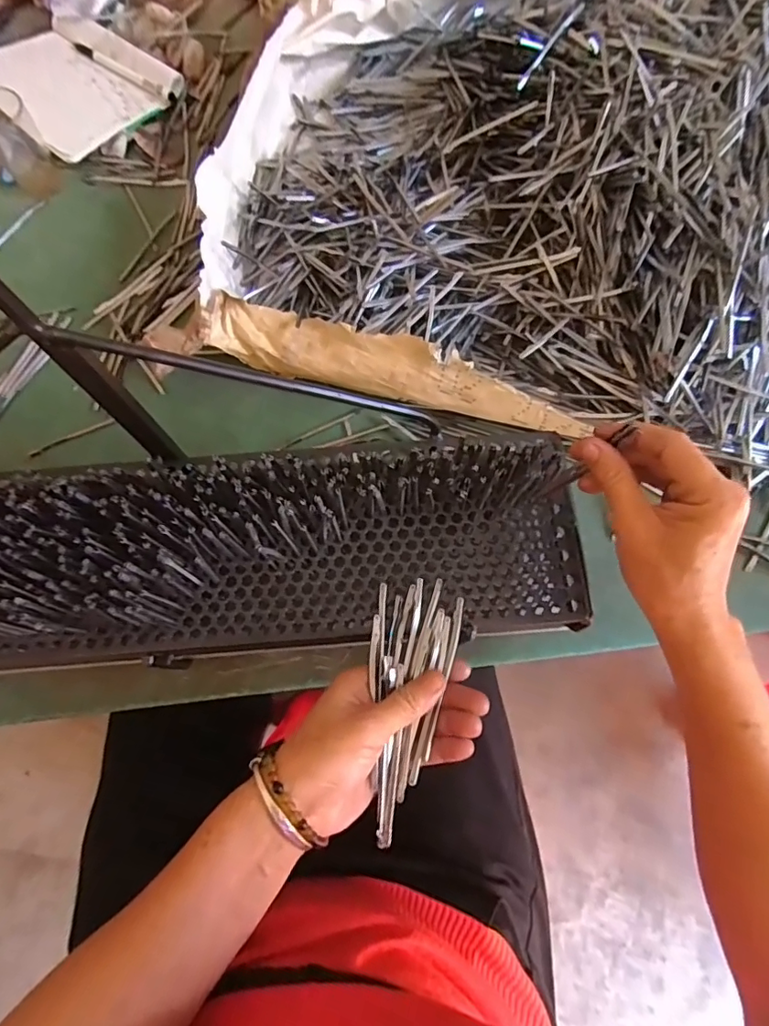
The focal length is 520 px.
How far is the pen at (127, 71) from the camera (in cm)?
60.6
